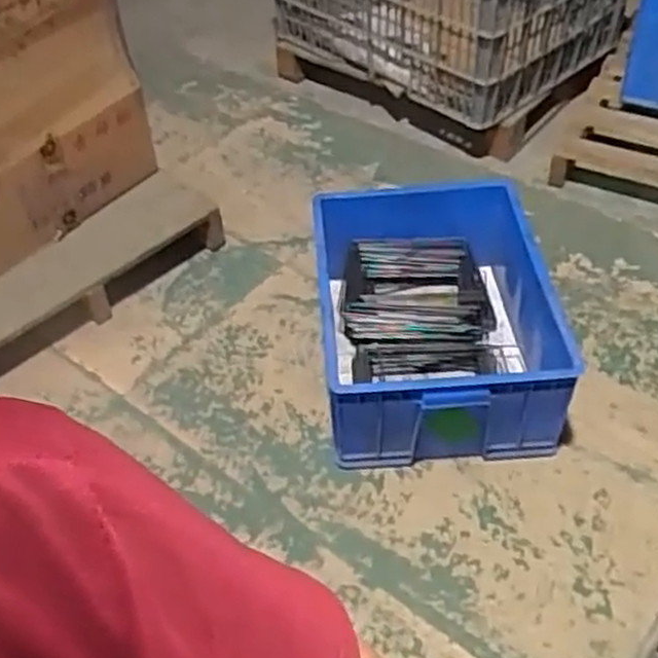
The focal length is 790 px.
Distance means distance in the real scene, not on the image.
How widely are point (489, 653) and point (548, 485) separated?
32.3 cm

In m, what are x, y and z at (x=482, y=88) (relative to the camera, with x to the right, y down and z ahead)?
(0.373, -0.584, 1.930)

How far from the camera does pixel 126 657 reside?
8.55 inches

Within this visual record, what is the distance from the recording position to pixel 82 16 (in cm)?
150.7

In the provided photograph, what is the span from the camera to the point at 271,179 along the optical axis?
2.017 metres

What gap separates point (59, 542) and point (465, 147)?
81.29 inches

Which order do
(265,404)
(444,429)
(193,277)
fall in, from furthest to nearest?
(193,277) → (265,404) → (444,429)

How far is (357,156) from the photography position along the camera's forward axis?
208.7 cm

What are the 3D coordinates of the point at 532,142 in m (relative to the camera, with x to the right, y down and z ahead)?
(0.531, -0.490, 2.093)

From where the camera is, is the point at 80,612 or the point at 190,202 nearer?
the point at 80,612

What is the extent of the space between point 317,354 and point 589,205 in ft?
2.679

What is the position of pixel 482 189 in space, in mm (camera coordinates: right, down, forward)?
(314, -286, 1632)

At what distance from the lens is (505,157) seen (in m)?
2.122

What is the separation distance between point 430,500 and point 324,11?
4.796 ft

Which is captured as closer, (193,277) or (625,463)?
(625,463)

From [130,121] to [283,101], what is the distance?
0.650 metres

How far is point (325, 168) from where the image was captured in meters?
2.090

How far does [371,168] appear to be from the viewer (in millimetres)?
2000

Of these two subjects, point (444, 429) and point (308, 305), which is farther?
point (308, 305)

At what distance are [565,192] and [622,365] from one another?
0.571 meters

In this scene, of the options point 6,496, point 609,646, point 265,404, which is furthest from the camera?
point 265,404

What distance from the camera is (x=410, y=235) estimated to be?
170.3 cm

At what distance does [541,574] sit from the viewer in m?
1.305
